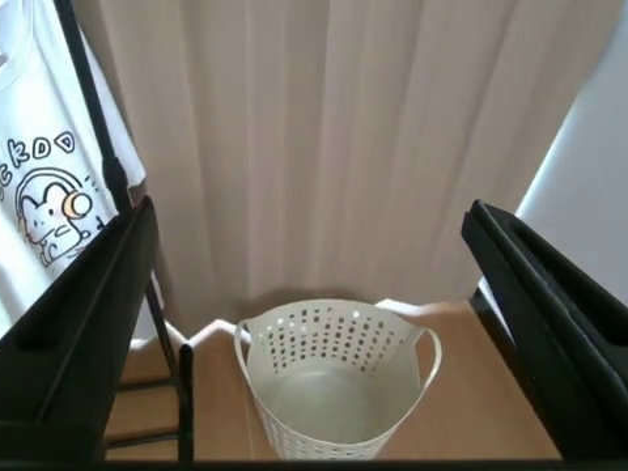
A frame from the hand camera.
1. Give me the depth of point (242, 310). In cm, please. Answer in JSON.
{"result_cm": 133.0}
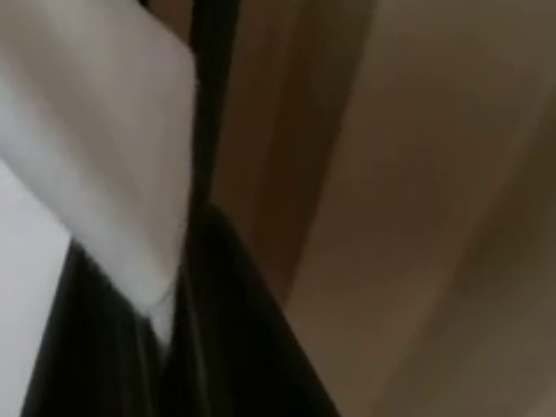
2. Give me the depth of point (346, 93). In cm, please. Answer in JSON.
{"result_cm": 64.9}
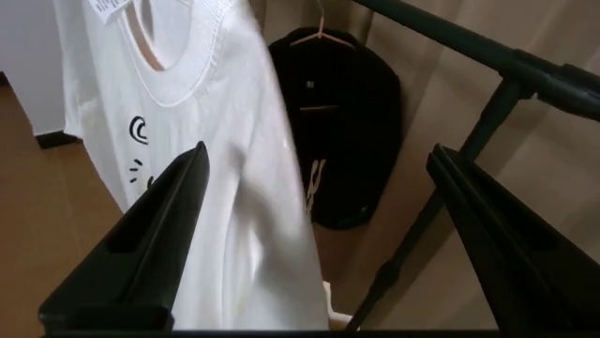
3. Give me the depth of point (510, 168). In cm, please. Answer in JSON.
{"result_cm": 54.8}
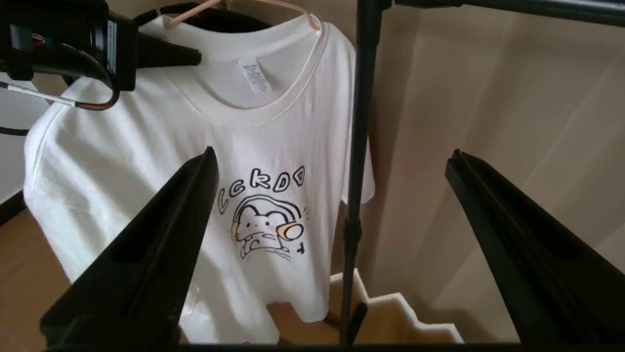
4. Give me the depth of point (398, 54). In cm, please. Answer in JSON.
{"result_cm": 55.2}
